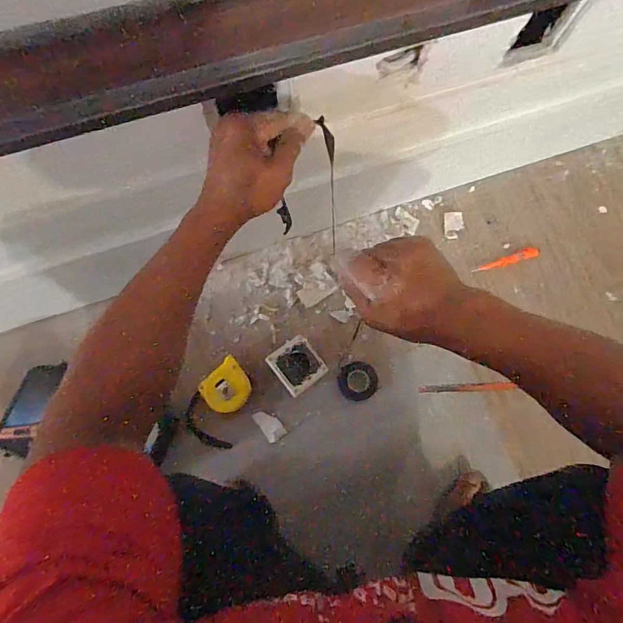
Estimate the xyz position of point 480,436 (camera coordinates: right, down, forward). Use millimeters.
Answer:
(293, 215, 721)

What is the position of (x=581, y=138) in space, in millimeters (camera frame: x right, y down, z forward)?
(539, -345, 831)

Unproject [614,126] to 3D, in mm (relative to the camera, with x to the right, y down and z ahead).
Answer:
(585, -357, 806)

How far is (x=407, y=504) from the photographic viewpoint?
2.230ft

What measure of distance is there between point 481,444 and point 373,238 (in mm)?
412

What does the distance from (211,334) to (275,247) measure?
19.4cm

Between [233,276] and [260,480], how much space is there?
0.35 metres

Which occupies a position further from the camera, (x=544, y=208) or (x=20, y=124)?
(x=544, y=208)

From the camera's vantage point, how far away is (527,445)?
0.72m

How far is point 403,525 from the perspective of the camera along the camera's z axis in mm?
666

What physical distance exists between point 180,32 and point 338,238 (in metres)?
0.43

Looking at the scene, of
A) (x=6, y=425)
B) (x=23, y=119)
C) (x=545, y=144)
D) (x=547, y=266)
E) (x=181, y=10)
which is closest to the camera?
(x=23, y=119)

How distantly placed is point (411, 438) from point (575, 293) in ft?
1.35

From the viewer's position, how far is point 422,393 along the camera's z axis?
72.1cm

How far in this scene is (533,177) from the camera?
32.16 inches

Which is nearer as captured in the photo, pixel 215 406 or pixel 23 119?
pixel 23 119

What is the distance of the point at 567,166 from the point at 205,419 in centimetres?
83.2

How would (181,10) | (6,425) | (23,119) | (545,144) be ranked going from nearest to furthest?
(23,119) → (181,10) → (6,425) → (545,144)

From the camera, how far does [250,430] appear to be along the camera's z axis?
0.70 m

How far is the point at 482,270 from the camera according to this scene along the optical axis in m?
0.77

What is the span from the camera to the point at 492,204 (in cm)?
80.7

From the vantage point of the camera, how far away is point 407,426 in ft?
2.34

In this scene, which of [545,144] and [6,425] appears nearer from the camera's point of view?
[6,425]
